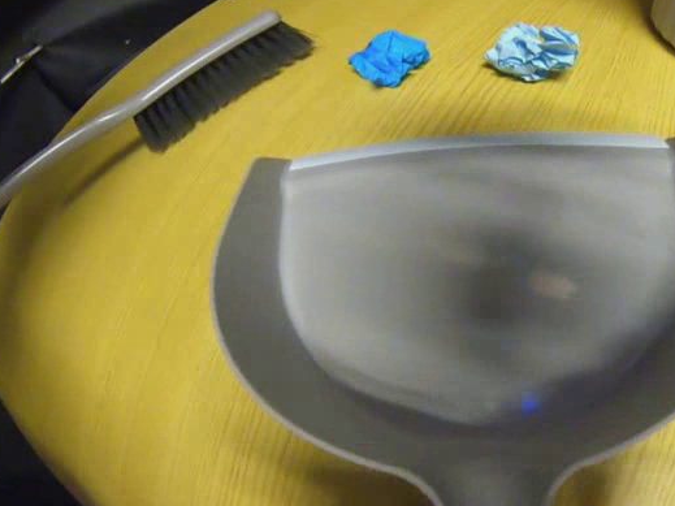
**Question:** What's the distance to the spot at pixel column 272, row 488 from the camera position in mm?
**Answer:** About 157 mm

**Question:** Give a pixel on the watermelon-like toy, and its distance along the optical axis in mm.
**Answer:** Watermelon-like toy not found

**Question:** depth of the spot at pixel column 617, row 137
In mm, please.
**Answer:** About 162 mm

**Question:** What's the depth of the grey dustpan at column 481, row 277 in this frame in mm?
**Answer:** About 161 mm

